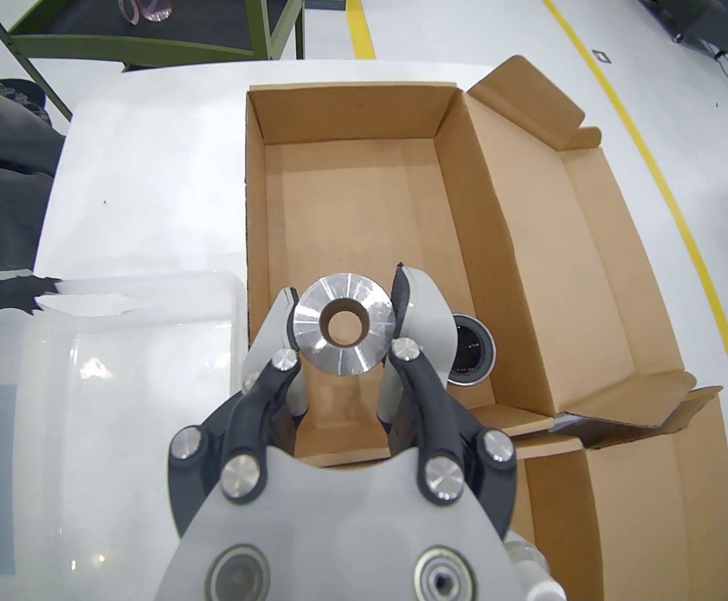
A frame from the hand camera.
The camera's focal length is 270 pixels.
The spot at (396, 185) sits 0.306 m from the camera.
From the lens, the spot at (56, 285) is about 0.158 m away.
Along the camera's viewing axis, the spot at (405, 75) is 0.365 m out.
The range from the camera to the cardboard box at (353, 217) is 0.291 m.
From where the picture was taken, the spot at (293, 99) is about 0.264 m away.
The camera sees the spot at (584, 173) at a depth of 0.352 m.
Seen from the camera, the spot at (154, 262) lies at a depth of 0.269 m.
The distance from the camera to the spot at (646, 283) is 0.308 m.
